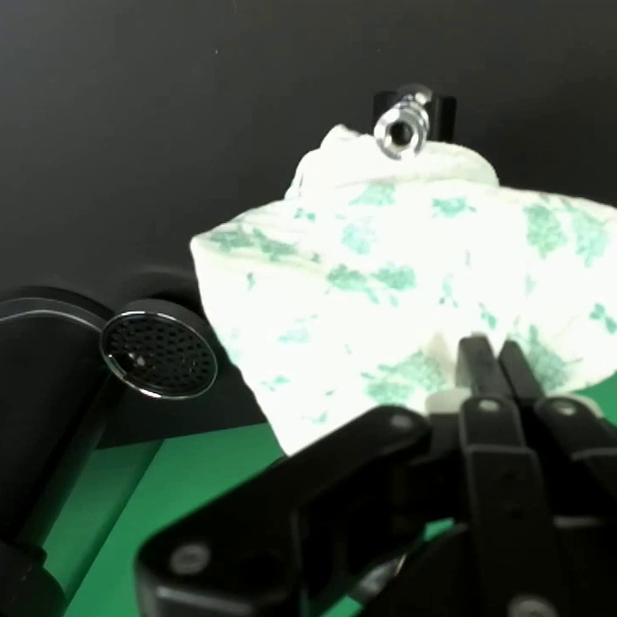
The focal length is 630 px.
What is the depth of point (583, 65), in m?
0.356
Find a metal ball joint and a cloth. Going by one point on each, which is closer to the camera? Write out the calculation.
Metal ball joint: pixel (399, 134), depth ≈ 19.4 cm
Cloth: pixel (404, 258), depth ≈ 17.3 cm
Compare the depths: 17.3 < 19.4
Closer: cloth
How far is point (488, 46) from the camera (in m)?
0.353
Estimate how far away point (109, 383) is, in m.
0.500
